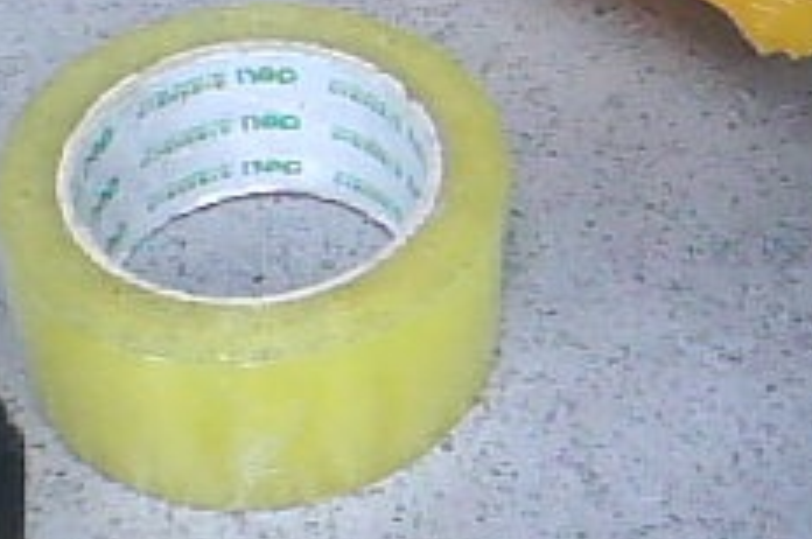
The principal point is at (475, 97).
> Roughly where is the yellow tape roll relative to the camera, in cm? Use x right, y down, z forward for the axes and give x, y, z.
(-3.8, 6.0, 33.9)
